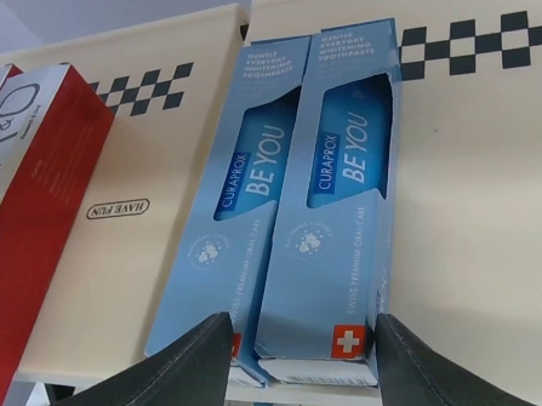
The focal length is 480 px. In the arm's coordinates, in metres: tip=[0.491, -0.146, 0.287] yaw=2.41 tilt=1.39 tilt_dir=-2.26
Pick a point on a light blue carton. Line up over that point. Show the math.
Light blue carton: pixel (330, 262)
Spot straight below the gripper: (299, 326)
Gap right in the picture ~ 0.011 m
Gap up in the picture ~ 0.022 m
Picture right, in the arm's axes = (cos(yaw), sin(yaw)) = (cos(2.41), sin(2.41)) = (-0.744, 0.668)
Picture up, in the arm's axes = (-sin(yaw), cos(yaw)) = (-0.668, -0.744)
Move = gap right * picture right + gap up * picture up = 0.011 * (-0.744, 0.668) + 0.022 * (-0.668, -0.744) = (-0.023, -0.009) m
Goal = tip + move = (0.491, -0.146) + (-0.023, -0.009) = (0.468, -0.155) m
Distance to move = sqrt((-0.023)**2 + (-0.009)**2) = 0.025 m
Lined up before moving (within 0.02 m)? 0.025 >= 0.02, so no
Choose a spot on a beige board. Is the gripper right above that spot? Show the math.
Beige board: pixel (90, 332)
Spot straight below the gripper: (299, 326)
Gap right in the picture ~ -0.110 m
Gap up in the picture ~ 0.022 m
Picture right, in the arm's axes = (cos(yaw), sin(yaw)) = (cos(2.41), sin(2.41)) = (-0.744, 0.668)
Picture up, in the arm's axes = (-sin(yaw), cos(yaw)) = (-0.668, -0.744)
Move = gap right * picture right + gap up * picture up = -0.110 * (-0.744, 0.668) + 0.022 * (-0.668, -0.744) = (0.067, -0.090) m
Goal = tip + move = (0.491, -0.146) + (0.067, -0.090) = (0.558, -0.236) m
Distance to move = sqrt(0.067**2 + (-0.090)**2) = 0.112 m
Lined up (within 0.02 m)? 0.112 >= 0.02, so no
